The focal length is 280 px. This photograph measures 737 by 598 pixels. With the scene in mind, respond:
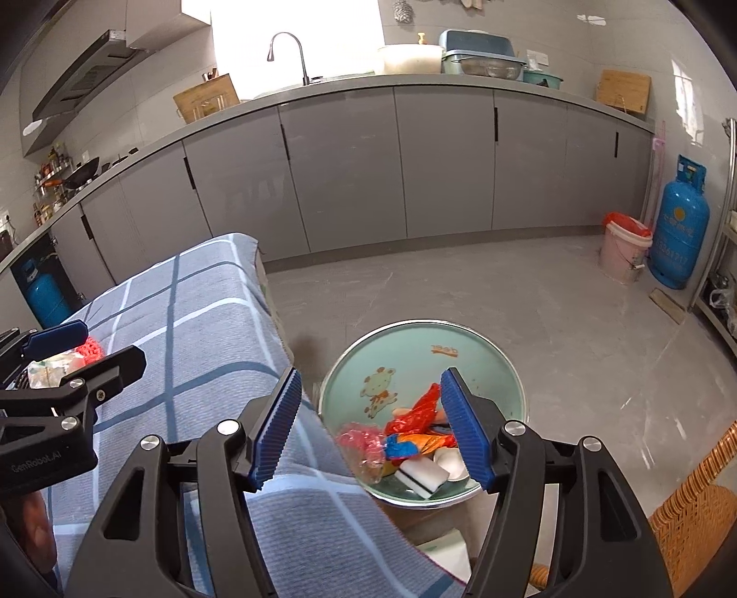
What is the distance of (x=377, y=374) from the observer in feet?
1.264

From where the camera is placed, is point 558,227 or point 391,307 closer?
point 391,307

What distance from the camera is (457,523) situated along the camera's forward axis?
16.81 inches

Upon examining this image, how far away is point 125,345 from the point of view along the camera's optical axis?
0.240 metres

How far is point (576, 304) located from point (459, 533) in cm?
90.0

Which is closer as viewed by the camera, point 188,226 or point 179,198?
point 179,198

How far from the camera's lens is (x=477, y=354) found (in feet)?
1.069

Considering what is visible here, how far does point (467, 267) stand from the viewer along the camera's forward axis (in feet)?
3.715

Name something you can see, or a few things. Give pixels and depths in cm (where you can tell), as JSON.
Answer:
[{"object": "white sponge", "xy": [422, 476], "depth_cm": 29.9}, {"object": "mint-green basin", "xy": [484, 363], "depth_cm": 32.1}, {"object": "wicker chair", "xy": [691, 520]}]

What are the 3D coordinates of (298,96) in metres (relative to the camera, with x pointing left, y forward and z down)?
(0.249, 0.792, -0.732)

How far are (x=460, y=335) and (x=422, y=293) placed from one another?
720 millimetres

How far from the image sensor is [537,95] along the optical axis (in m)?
0.790

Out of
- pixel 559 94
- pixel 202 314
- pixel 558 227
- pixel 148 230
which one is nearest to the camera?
pixel 202 314

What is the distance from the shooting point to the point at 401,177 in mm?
1036

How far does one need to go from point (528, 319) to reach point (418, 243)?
590 millimetres

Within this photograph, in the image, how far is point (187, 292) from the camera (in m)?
0.308

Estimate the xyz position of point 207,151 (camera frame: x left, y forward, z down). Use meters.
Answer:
(0.639, 0.872, -0.598)

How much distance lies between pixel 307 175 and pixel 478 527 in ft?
3.957
